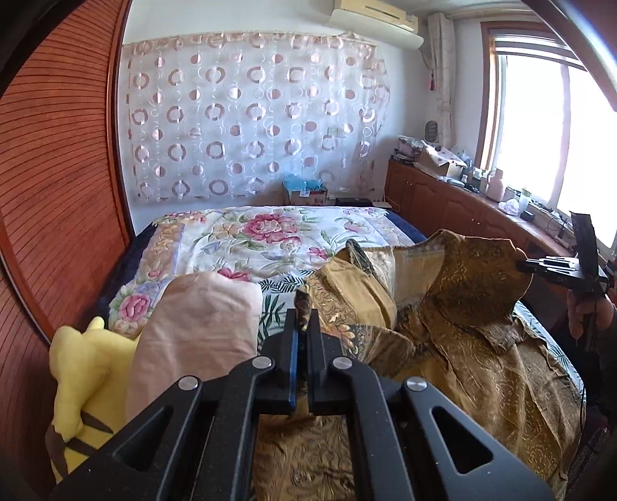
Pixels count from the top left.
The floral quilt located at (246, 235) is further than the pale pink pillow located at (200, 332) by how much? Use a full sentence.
Relative to the camera, the floral quilt located at (246, 235) is deeper than the pale pink pillow located at (200, 332) by 2.7 feet.
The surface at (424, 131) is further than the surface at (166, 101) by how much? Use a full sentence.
Relative to the camera, the surface at (424, 131) is deeper than the surface at (166, 101) by 2.1 feet.
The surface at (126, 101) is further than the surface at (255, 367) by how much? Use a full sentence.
Relative to the camera, the surface at (126, 101) is deeper than the surface at (255, 367) by 3.5 feet.
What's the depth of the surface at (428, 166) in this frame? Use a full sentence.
The z-distance from the camera to the surface at (428, 166) is 5.2 feet.
